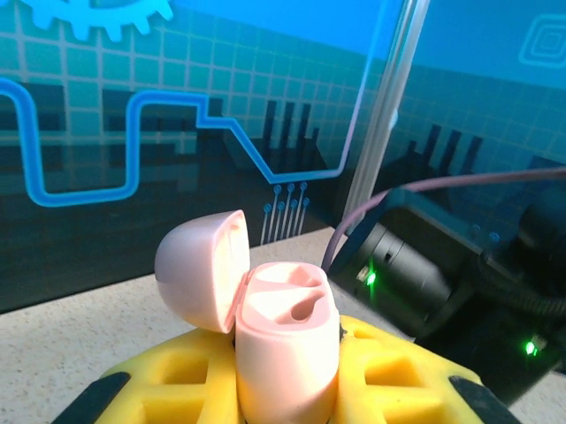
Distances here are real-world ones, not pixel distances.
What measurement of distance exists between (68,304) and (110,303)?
5.4 cm

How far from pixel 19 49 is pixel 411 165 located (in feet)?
2.306

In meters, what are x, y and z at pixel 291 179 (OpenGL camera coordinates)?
(0.017, 0.065, -0.710)

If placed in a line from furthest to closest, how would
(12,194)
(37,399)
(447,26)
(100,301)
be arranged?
(447,26) → (100,301) → (12,194) → (37,399)

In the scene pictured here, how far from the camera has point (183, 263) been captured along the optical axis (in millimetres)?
63

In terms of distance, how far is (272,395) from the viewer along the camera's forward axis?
0.194 feet

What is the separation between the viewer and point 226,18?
1.590ft

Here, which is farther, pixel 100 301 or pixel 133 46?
pixel 100 301

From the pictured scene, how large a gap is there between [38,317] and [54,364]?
8.8 centimetres

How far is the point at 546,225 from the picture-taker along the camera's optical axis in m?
0.174

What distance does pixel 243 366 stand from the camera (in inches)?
2.42

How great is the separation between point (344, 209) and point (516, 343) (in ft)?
2.362

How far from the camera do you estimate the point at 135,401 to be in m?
0.055

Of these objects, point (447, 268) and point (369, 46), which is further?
point (369, 46)

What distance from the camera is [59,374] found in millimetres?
383

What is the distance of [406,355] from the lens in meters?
0.066

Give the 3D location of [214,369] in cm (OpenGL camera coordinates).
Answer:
(-1.3, -2.9, -6.4)

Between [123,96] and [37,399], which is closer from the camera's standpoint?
[37,399]

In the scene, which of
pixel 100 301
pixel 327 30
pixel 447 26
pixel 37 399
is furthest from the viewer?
pixel 447 26

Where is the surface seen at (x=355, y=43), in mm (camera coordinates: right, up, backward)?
(142, 327, -666)

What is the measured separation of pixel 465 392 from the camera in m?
0.056

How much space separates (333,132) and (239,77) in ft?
0.877

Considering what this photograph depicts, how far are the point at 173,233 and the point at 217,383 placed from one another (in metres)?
0.029
